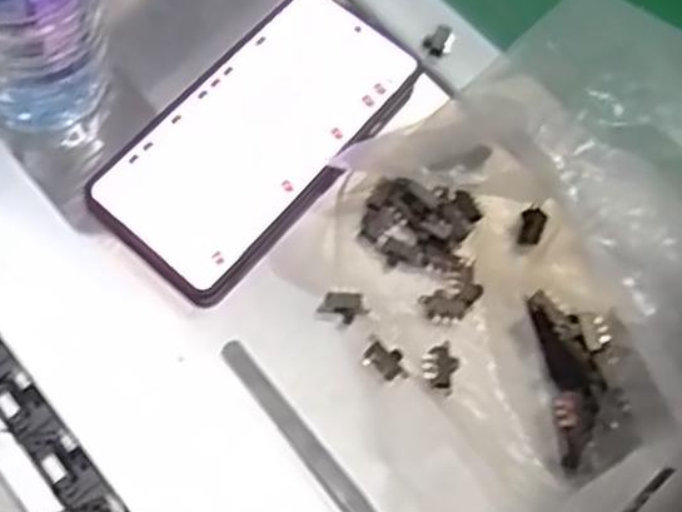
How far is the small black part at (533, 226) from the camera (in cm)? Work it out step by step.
Endpoints: (536, 205), (526, 247)
Physical size: about 2.0 cm
Apparent size = sqrt((536 - 526)^2 + (247 - 205)^2) = 43 px
Focal length: about 870 px
Distance = focal length * physical size / apparent size = 870 * 2.0 / 43 = 40.5 cm
